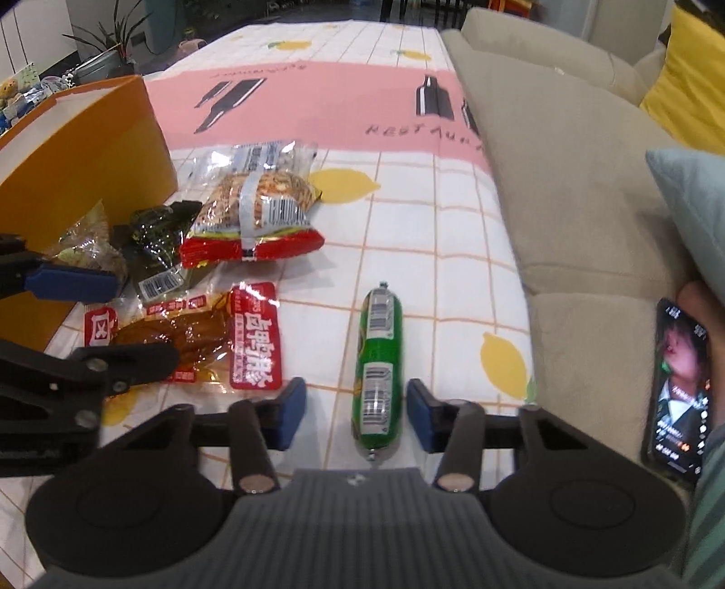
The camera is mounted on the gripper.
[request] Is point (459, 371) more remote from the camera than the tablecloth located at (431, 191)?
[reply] No.
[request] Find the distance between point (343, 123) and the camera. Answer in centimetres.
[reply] 31.3 cm.
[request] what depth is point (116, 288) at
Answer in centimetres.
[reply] 15.0 cm.
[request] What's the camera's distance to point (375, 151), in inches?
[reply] 11.1 in.
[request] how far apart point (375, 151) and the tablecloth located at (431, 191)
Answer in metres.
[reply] 0.072 m.
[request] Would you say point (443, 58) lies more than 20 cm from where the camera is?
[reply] Yes.
